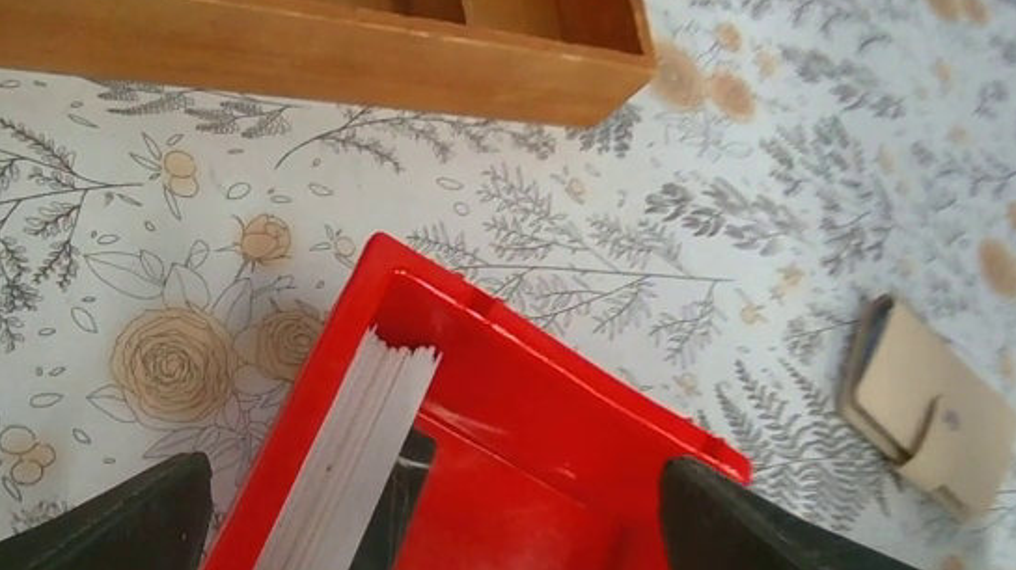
Q1. What distance is the card holder at (918, 405) from the camera at? Answer in a sentence.
A1. The image puts the card holder at (918, 405) at a depth of 39.8 centimetres.

Q2. Before I go further, how long is the card holder at (918, 405)? Answer in a sentence.
A2. The longest side of the card holder at (918, 405) is approximately 11.0 centimetres.

